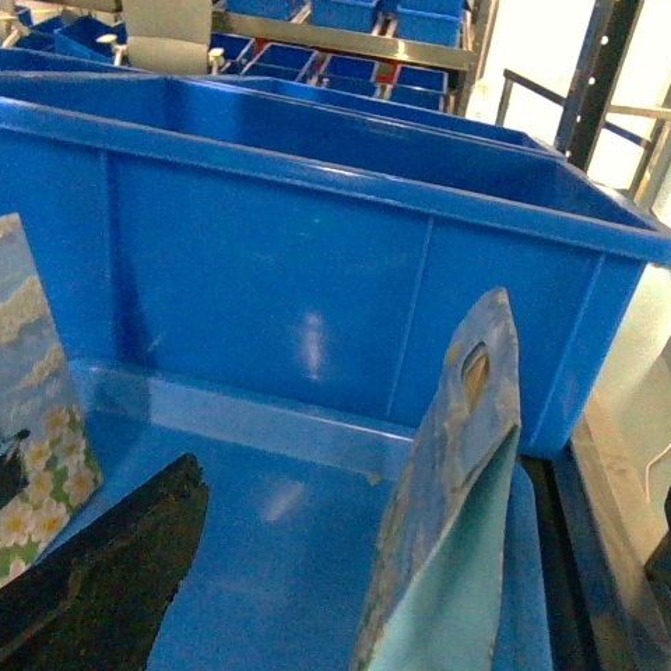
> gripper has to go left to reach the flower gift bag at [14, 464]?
Yes.
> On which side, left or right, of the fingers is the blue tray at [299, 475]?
Left.
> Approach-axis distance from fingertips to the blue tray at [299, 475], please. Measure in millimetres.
186 millimetres.
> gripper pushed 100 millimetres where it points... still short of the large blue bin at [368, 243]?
Yes.
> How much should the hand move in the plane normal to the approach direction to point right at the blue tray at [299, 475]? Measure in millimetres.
68 millimetres to the left and 176 millimetres down.
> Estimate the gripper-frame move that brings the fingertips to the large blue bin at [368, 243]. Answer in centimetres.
2.5 centimetres to the left, 4.0 centimetres down and 23.3 centimetres forward.
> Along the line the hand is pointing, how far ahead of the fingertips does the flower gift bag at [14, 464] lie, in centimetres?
10.6 centimetres.
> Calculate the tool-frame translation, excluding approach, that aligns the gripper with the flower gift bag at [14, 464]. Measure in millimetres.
176 millimetres to the left and 97 millimetres down.
